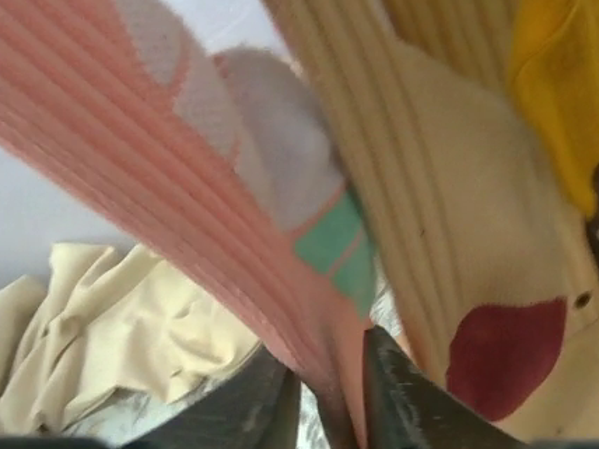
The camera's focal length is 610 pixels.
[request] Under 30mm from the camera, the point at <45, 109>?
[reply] No
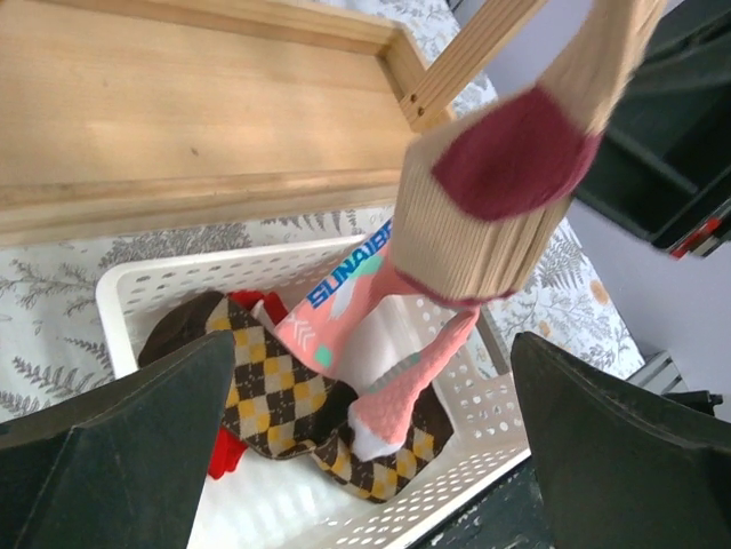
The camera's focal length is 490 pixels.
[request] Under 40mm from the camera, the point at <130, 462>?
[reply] No
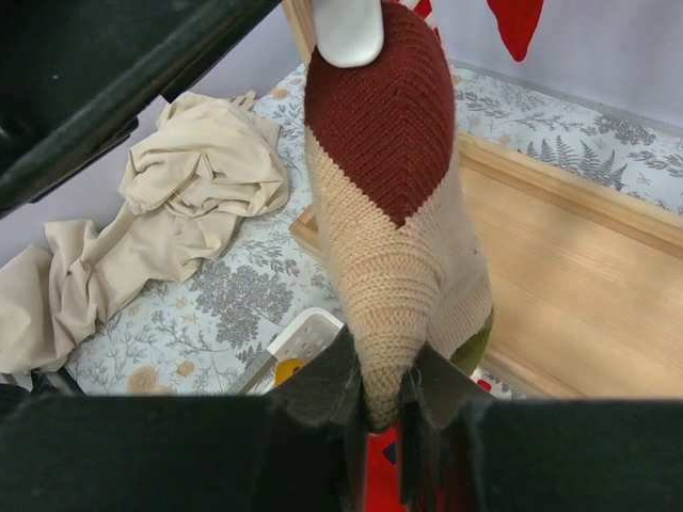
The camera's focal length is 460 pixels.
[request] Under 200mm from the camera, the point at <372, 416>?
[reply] Yes
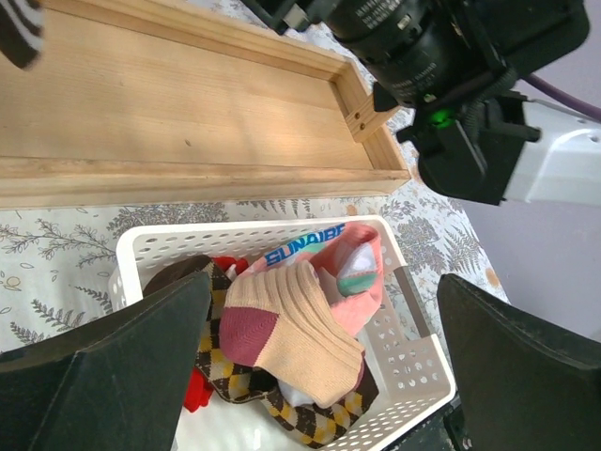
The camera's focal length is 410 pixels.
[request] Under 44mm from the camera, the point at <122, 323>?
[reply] No
